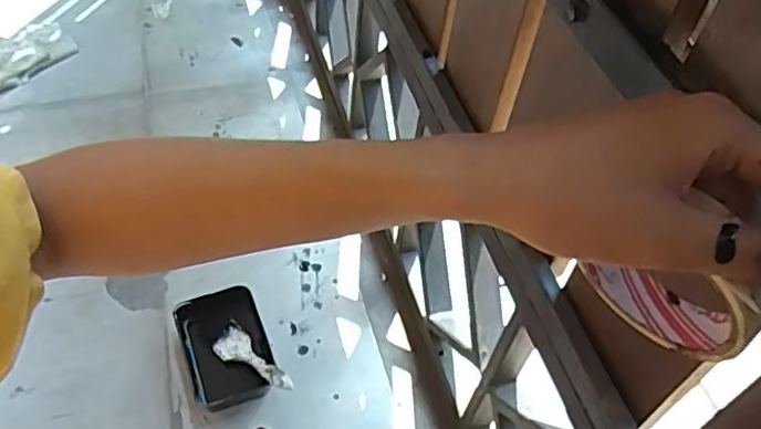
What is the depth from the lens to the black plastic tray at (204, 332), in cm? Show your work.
Edge pixels: (210, 293), (242, 403)
Real size across the view: about 16.5 cm
Apparent size = sqrt((242 - 210)^2 + (403 - 293)^2) = 115 px
Focal length: about 660 px
Depth = focal length * real size / apparent size = 660 * 16.5 / 115 = 94.7 cm
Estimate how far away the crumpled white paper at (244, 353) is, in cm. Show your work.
Edge pixels: (230, 324), (292, 389)
Real size across the view: about 12.6 cm
Apparent size = sqrt((292 - 230)^2 + (389 - 324)^2) = 90 px
Depth = focal length * real size / apparent size = 660 * 12.6 / 90 = 92.4 cm
